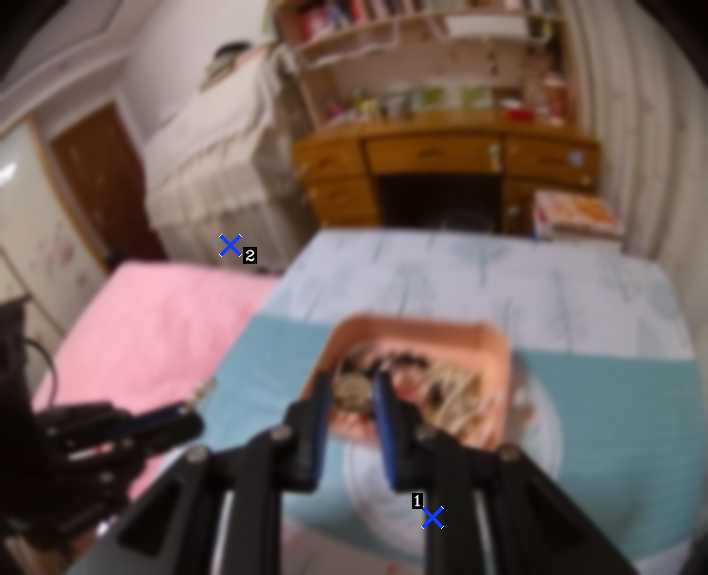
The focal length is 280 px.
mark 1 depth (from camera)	4.4 centimetres
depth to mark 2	150.0 centimetres
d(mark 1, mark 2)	165.9 centimetres
